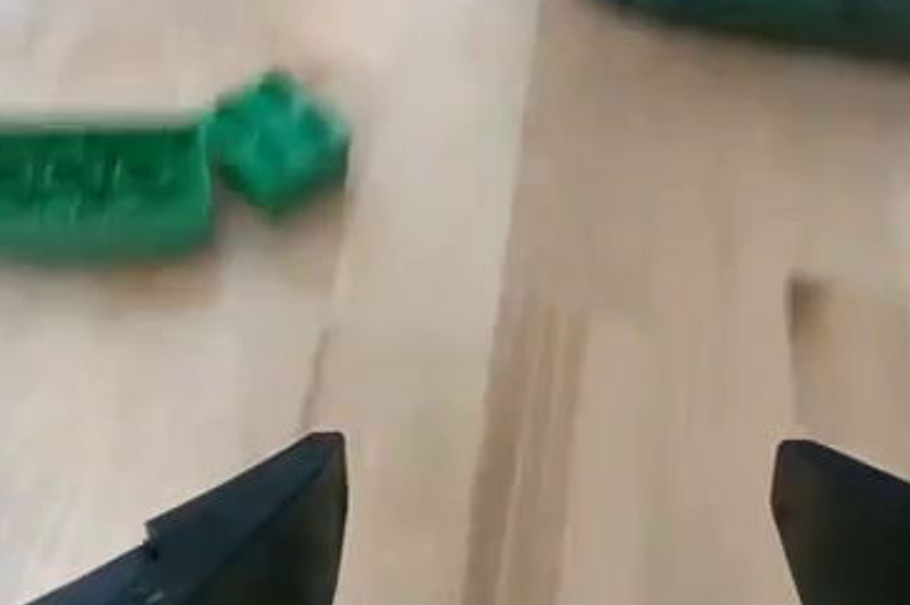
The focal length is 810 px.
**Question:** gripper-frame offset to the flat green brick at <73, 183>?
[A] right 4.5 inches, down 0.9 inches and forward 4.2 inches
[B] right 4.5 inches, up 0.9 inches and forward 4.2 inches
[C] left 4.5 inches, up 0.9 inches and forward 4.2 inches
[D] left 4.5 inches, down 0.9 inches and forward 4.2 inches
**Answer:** [C] left 4.5 inches, up 0.9 inches and forward 4.2 inches

